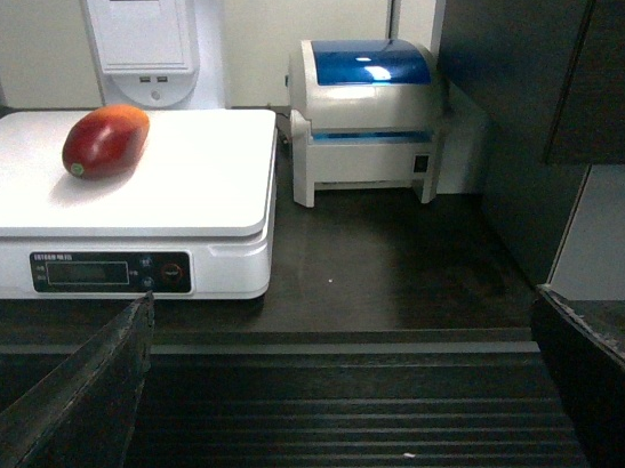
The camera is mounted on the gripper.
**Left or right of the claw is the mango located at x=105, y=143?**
left

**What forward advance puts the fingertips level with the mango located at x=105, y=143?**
29.2 cm

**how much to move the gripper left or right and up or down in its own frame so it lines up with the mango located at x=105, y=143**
left by 17.6 cm, then down by 8.2 cm

